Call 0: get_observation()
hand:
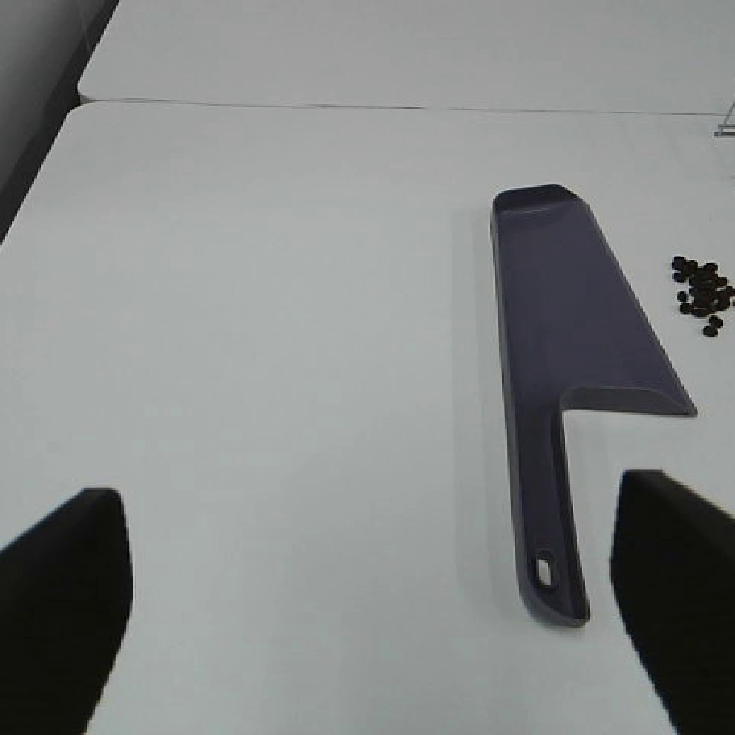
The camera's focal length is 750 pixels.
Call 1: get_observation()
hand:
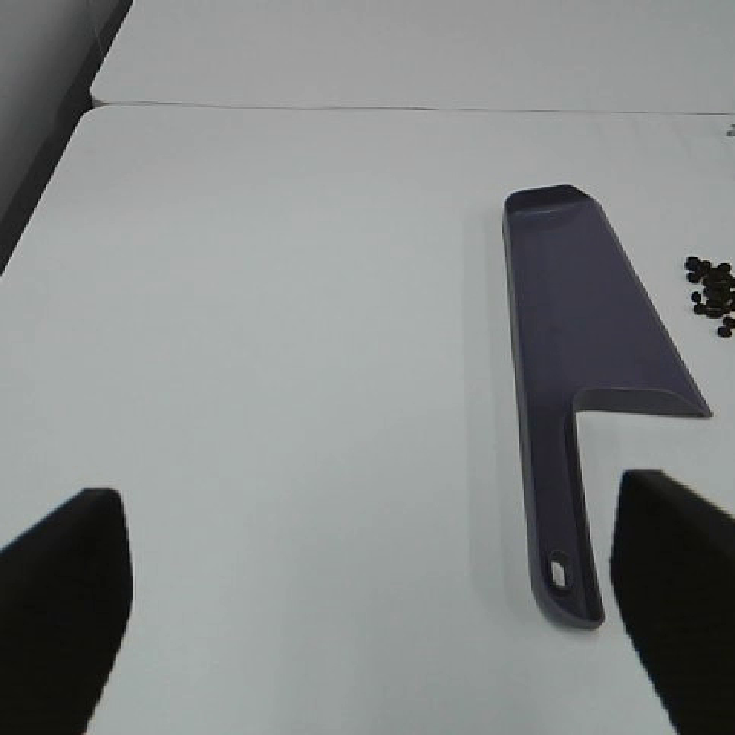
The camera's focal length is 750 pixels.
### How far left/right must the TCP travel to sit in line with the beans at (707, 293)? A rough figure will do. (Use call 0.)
226 mm to the right.

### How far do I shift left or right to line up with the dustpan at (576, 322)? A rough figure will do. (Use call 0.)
137 mm to the right.

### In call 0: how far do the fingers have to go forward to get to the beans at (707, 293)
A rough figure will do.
363 mm.

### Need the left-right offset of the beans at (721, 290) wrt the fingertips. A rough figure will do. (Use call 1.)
236 mm to the right.

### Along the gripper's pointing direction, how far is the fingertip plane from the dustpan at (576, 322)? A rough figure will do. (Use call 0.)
336 mm.

